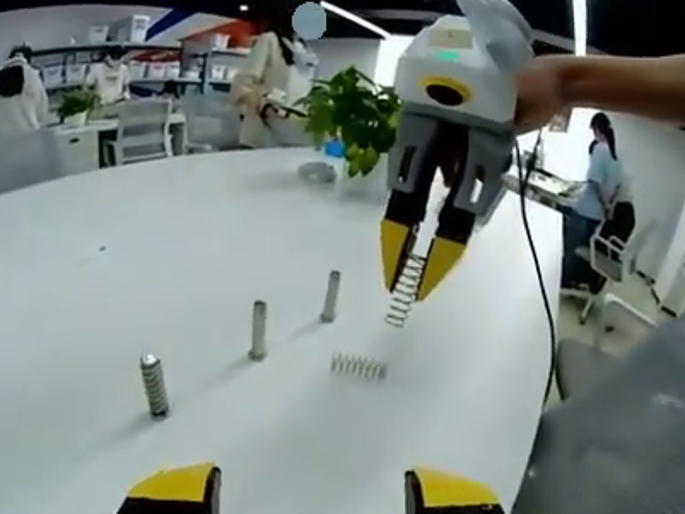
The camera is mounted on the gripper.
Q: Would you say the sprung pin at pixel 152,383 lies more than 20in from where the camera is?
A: no
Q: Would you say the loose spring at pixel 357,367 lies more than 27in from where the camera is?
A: no
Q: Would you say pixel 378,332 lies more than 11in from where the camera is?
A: yes
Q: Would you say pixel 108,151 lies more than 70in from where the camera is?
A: yes
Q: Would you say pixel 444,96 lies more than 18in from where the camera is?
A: no
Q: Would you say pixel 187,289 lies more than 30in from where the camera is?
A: no
